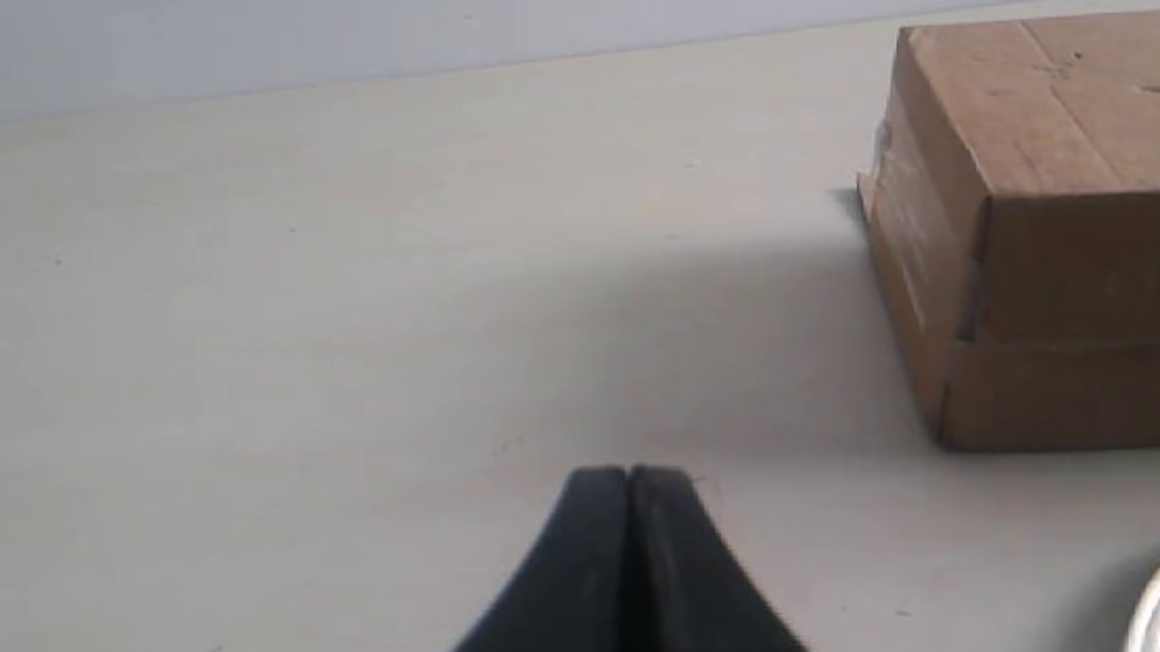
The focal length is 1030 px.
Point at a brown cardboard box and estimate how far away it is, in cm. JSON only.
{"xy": [1083, 180], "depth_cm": 30.3}
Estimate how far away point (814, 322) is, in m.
0.433
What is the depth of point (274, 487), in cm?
38.0
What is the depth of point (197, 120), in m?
0.651
